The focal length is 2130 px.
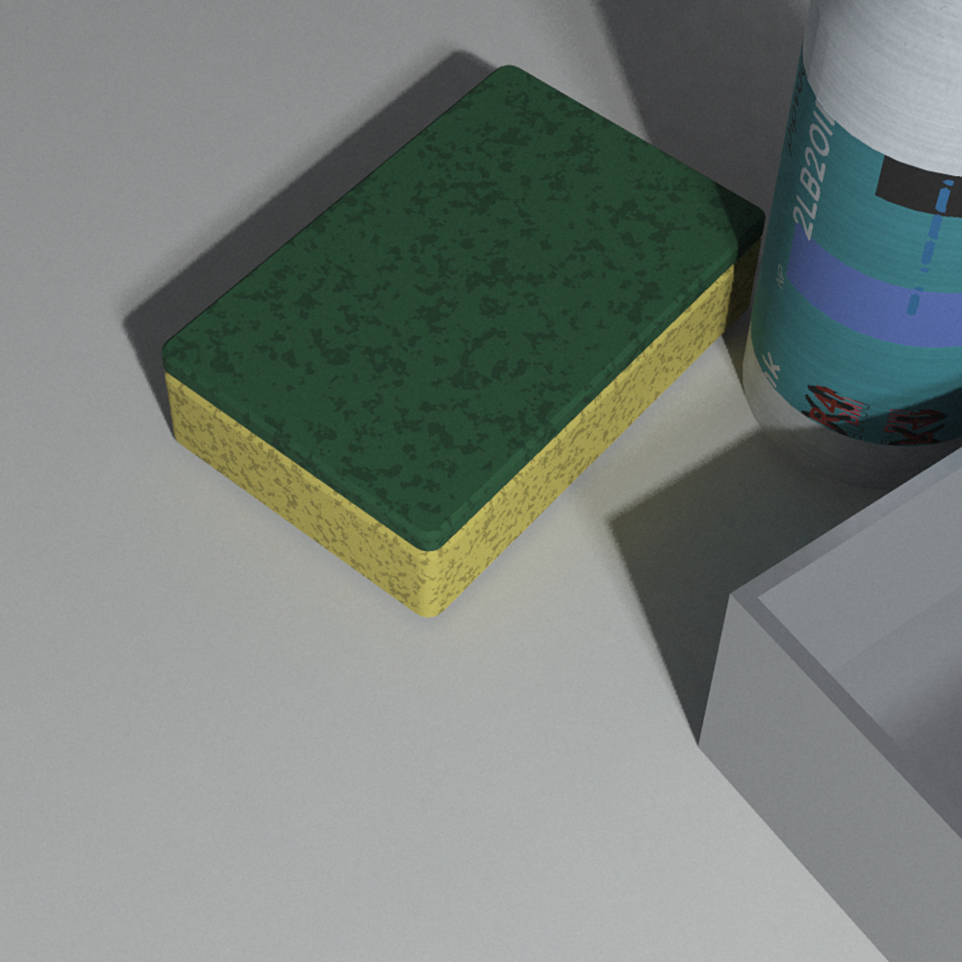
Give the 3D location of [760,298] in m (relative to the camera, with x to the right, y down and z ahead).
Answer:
(0.056, -0.037, 0.429)

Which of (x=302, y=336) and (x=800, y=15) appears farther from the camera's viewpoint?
(x=800, y=15)

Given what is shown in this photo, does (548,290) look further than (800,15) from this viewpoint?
No

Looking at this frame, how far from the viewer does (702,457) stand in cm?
44.1

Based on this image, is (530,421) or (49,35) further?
(49,35)

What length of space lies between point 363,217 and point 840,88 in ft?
0.372

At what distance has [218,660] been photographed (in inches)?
16.13

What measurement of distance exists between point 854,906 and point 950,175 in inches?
5.07

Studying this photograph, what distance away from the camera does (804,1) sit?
52.5 cm

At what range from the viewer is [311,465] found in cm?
40.3

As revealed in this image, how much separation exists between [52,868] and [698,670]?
0.126m

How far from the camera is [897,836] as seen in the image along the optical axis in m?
0.350

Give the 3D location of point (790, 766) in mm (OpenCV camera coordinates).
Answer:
(54, 50, 371)

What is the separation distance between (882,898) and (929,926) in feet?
0.039

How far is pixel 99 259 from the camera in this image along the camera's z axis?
1.543 feet

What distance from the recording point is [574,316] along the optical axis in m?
0.424

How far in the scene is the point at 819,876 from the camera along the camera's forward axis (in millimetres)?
383
